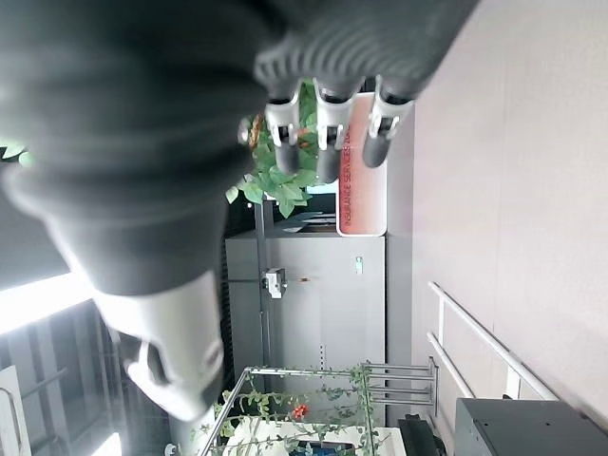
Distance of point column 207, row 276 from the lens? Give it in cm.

approximately 9 centimeters

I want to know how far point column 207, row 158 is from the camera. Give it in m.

approximately 0.06 meters

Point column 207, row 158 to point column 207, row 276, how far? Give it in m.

approximately 0.04 meters

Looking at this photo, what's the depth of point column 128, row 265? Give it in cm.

approximately 7 centimeters

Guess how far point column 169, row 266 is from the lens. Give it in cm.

approximately 7 centimeters

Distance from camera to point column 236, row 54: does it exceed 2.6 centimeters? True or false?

true

